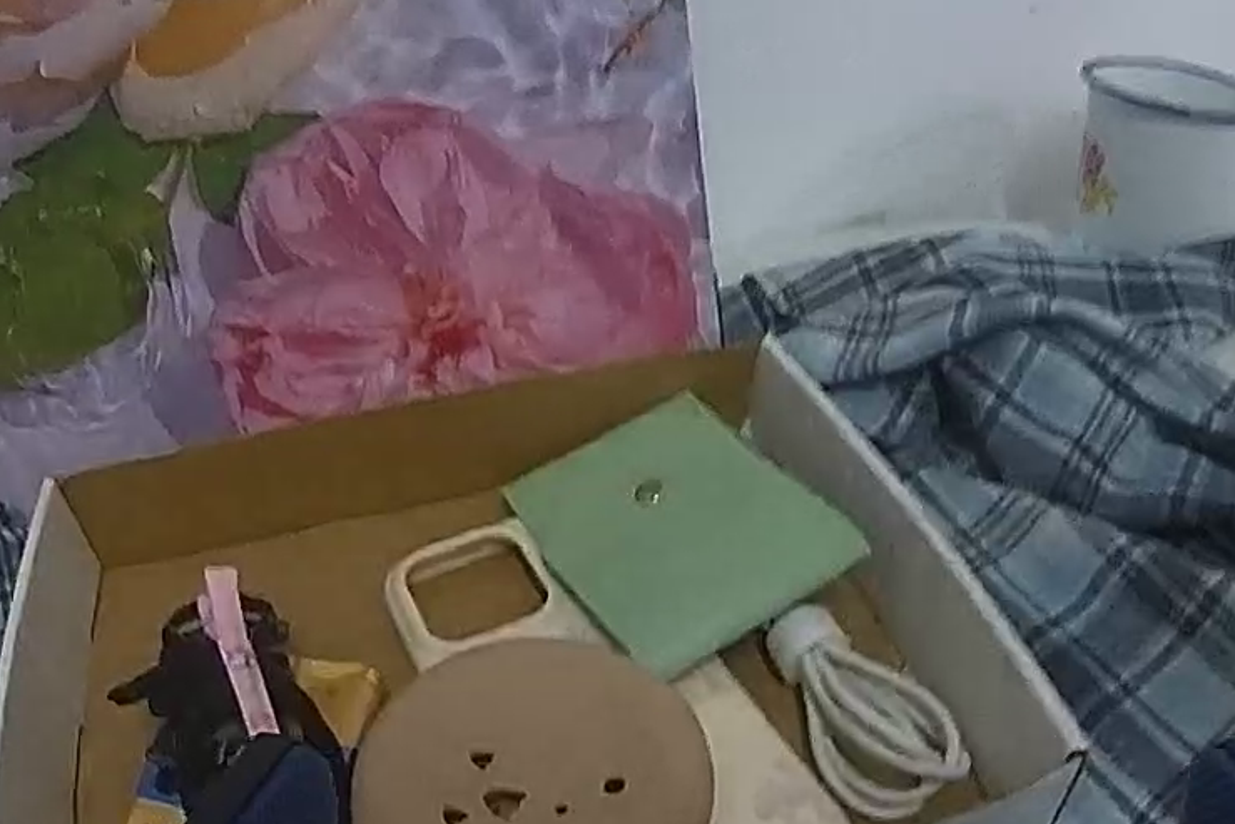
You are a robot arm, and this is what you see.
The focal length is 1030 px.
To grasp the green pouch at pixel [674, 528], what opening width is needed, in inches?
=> About 2.7 inches.
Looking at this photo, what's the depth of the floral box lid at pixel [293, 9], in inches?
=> About 12.0 inches.
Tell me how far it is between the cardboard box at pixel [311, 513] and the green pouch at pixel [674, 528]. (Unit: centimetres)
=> About 12.0 centimetres.
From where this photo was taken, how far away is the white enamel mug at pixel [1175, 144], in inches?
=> About 17.4 inches.
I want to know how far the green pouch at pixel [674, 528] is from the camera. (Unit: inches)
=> About 11.2 inches.
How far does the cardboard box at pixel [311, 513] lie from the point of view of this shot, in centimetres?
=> About 30.4 centimetres.
